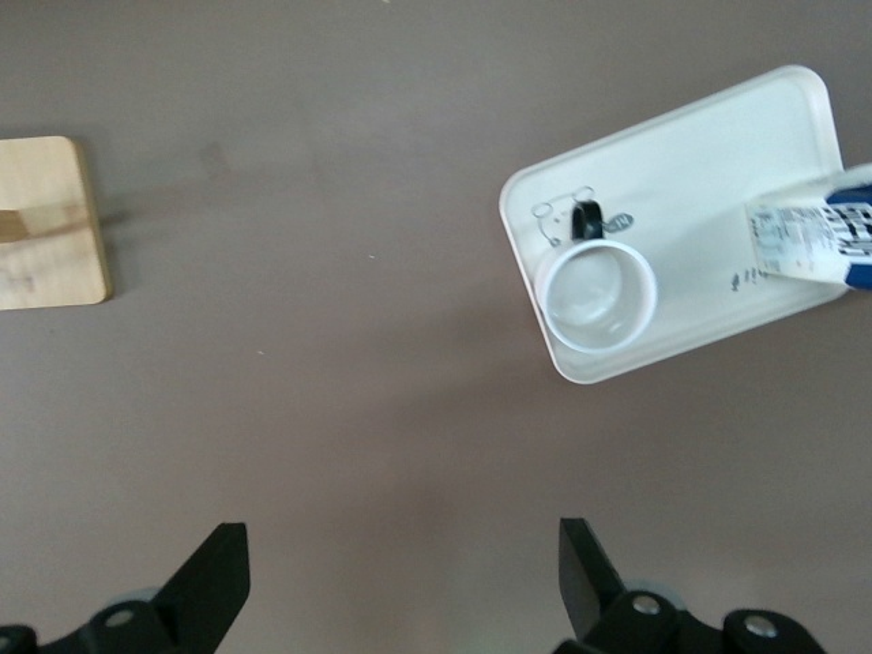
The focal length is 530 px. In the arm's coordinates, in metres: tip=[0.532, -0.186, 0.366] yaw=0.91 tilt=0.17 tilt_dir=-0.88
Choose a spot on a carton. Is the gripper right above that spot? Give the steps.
Carton: pixel (811, 239)
Going straight down, the gripper lands at: (443, 301)
Offset right in the picture ≈ 0.309 m
Offset up in the picture ≈ 0.064 m
Picture right, in the arm's axes = (cos(yaw), sin(yaw)) = (cos(0.91), sin(0.91)) = (0.614, 0.790)
Picture up, in the arm's axes = (-sin(yaw), cos(yaw)) = (-0.790, 0.614)
Move = offset right × picture right + offset up × picture up = 0.309 × (0.614, 0.790) + 0.064 × (-0.790, 0.614) = (0.139, 0.283) m
Goal = tip + move = (0.532, -0.186) + (0.139, 0.283) = (0.671, 0.097) m
Distance to move = √(0.139² + 0.283²) = 0.315 m
Lined up (within 0.02 m)? 0.315 ≥ 0.02, so no
